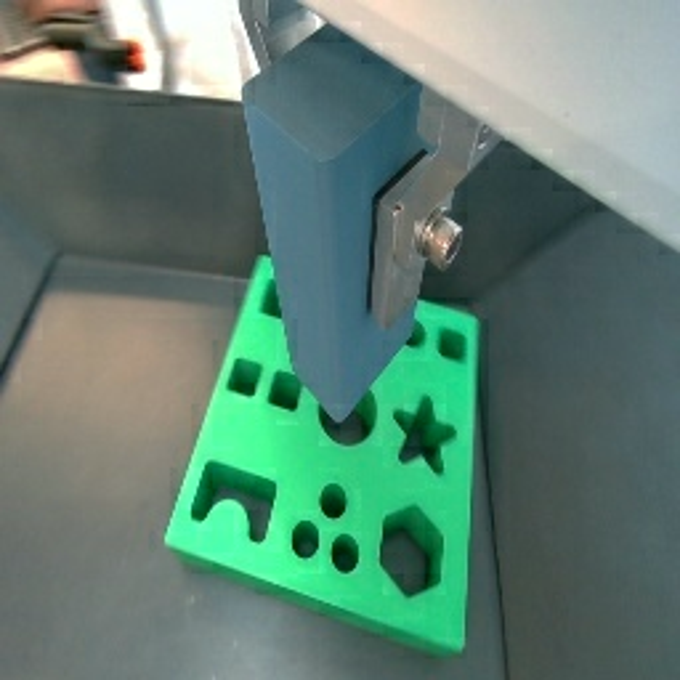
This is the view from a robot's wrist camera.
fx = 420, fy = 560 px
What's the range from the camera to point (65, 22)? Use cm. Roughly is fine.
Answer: ~43 cm
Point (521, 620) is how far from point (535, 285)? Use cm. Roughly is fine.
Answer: ~24 cm
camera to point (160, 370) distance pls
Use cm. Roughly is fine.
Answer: ~43 cm
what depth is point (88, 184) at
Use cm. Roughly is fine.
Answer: ~44 cm
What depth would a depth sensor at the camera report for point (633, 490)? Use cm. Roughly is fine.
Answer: ~31 cm
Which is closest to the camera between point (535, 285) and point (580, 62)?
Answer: Point (580, 62)
